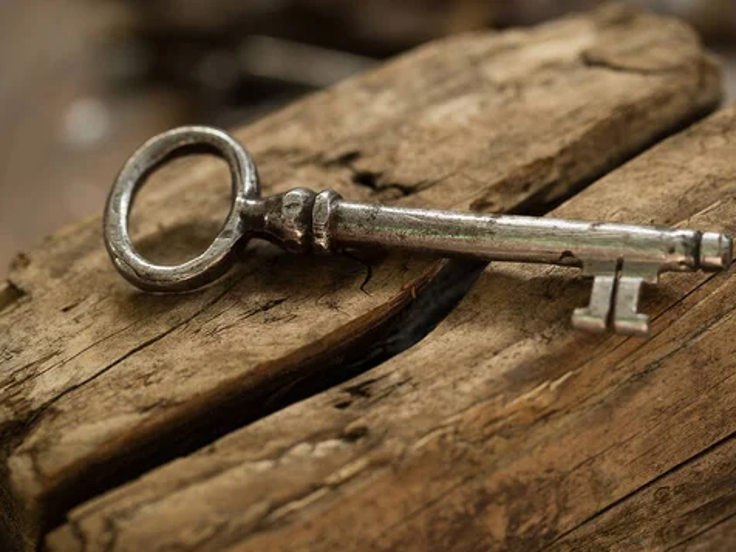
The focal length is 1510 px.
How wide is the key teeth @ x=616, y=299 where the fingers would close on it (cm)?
1.0 cm.
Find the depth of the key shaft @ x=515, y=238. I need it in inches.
7.4 in.
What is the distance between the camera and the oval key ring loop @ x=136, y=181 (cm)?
20.4 cm.
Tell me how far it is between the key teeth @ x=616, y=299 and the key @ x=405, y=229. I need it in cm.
3.0 cm.
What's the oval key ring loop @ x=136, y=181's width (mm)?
18 mm.
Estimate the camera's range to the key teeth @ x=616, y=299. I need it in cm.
18.1 cm.
